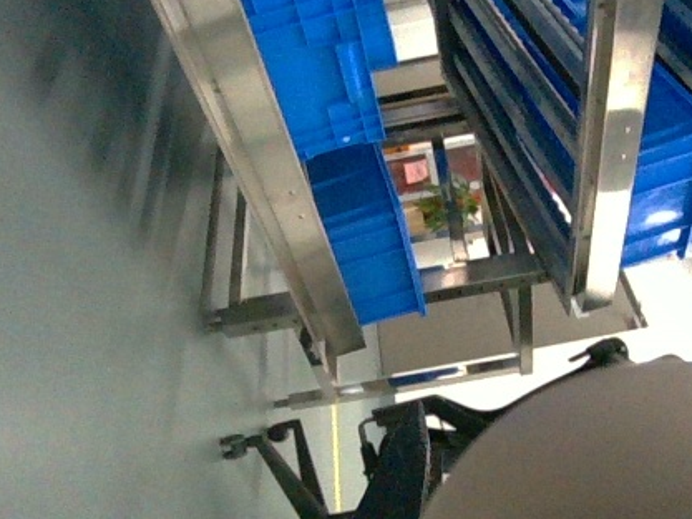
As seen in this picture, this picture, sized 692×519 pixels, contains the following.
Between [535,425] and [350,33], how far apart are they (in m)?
0.952

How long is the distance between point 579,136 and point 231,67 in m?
0.503

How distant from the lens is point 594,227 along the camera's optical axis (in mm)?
1130

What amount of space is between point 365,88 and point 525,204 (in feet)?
2.116

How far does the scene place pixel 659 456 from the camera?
0.077m

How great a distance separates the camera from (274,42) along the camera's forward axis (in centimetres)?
97.7

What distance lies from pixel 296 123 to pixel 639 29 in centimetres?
52.6

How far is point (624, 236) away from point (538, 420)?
3.882ft

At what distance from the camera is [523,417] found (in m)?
0.090

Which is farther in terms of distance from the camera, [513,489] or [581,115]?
[581,115]

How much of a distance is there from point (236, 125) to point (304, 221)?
0.711 ft

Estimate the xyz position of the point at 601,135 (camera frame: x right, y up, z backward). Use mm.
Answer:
(378, 185, -967)

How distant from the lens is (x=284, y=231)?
1140 millimetres

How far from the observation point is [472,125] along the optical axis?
1909 millimetres

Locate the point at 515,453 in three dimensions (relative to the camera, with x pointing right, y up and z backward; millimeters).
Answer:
(22, -25, -85)

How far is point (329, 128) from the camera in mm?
1097

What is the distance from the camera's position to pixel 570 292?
51.57 inches

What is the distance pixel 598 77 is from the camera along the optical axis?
2.922 feet

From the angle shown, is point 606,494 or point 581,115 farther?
point 581,115

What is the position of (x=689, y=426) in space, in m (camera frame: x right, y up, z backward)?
(0.042, -0.021, -0.079)
